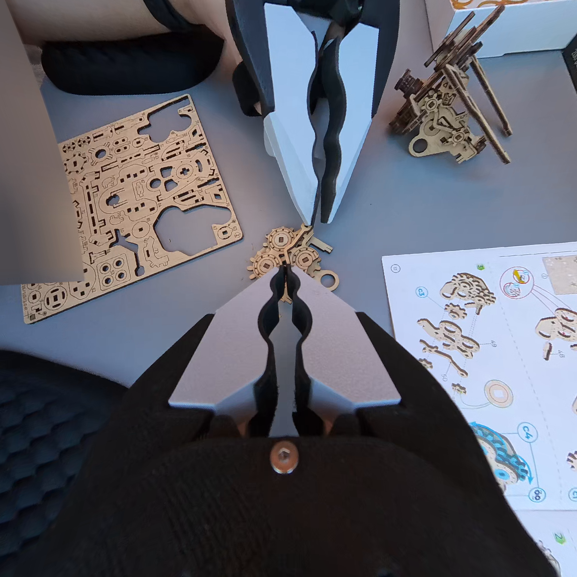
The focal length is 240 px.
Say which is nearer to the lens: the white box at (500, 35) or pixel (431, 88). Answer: Pixel (431, 88)
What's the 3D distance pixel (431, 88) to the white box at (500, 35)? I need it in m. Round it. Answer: 0.11 m
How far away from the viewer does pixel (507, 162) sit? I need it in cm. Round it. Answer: 16 cm
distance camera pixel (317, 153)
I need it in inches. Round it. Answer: 7 in
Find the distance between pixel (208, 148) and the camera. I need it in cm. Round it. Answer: 21 cm
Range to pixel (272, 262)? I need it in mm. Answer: 170 mm
